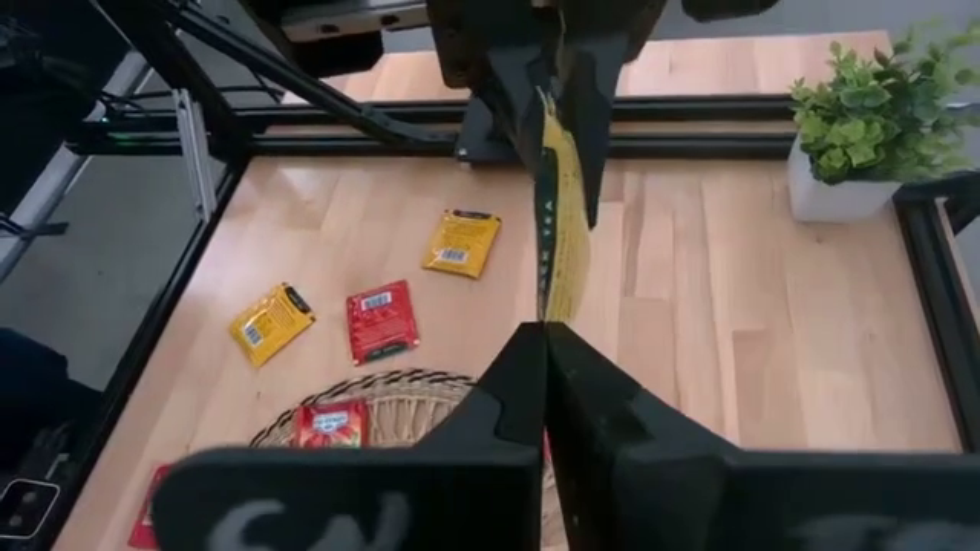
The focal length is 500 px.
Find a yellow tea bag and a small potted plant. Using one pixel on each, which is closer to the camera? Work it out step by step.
Yellow tea bag: at (267, 326), depth ≈ 50.5 cm
Small potted plant: at (879, 138), depth ≈ 35.3 cm
Comparison: 35.3 < 50.5
Answer: small potted plant
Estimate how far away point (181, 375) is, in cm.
49.9
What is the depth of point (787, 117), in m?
0.512
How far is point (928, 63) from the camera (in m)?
0.341
